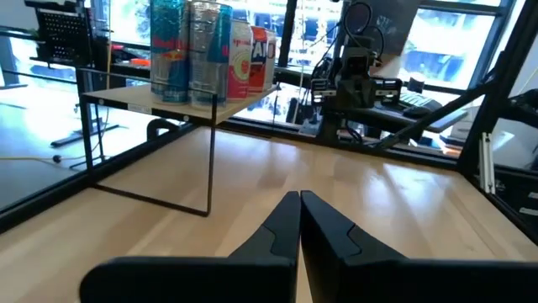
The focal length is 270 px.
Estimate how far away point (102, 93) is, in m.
0.39
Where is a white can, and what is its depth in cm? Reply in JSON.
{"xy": [241, 32], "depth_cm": 40.5}
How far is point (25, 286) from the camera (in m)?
0.26
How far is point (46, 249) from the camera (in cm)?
30.4
